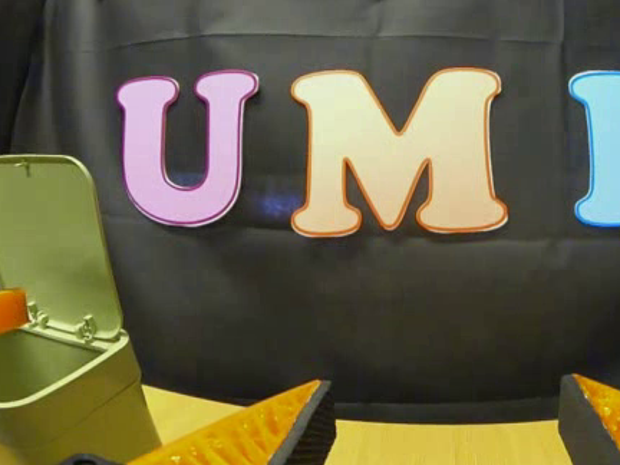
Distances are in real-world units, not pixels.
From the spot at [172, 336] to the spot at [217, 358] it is 4.3 inches.
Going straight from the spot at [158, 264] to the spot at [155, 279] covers 1.4 inches.
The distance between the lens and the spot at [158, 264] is 37.6 inches.
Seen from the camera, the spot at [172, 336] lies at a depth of 37.9 inches.
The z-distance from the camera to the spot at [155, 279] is 37.8 inches.
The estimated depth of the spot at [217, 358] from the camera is 37.2 inches.
